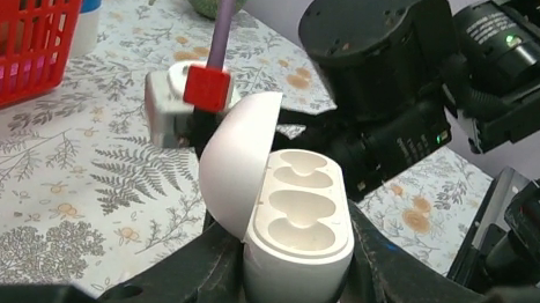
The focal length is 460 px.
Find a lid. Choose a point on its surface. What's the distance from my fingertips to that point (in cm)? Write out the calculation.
Where the fingertips would meet: at (296, 208), depth ≈ 14.9 cm
Lid: at (234, 160), depth ≈ 10.3 cm
Forward = object depth - fingertip depth = 10.3 - 14.9 = -4.6 cm
Right of the fingertips ≈ -1.4 cm
Down from the fingertips ≈ -1.6 cm
Distance = √(forward² + right² + down²) = √((-4.6)² + (-1.4)² + (-1.6)²) = 5.1 cm
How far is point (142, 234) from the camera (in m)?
0.421
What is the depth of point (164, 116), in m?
0.206
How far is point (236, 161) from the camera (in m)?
0.103
